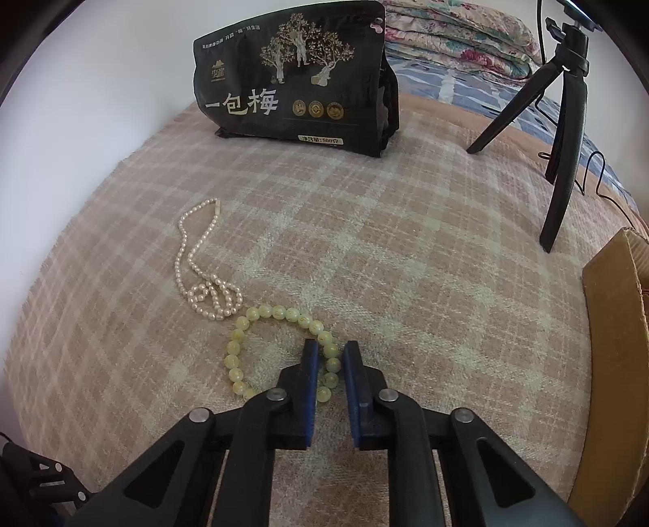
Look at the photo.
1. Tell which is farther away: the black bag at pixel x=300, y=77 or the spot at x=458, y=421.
the black bag at pixel x=300, y=77
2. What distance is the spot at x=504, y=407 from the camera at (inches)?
3.7 in
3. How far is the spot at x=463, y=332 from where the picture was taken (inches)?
4.7 in
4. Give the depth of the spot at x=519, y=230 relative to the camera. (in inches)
5.9 in
